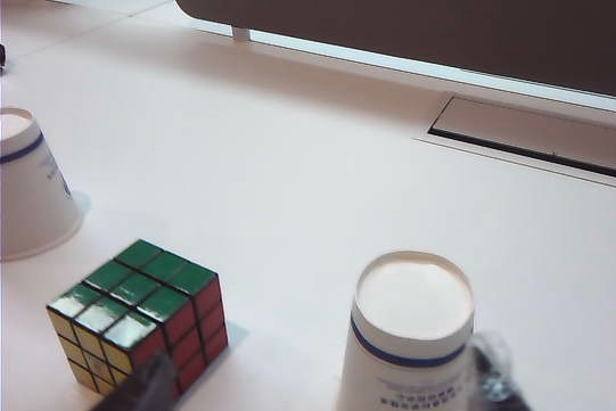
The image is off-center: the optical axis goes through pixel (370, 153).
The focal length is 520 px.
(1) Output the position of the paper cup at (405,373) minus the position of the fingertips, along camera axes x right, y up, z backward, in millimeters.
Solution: (23, -54, -118)
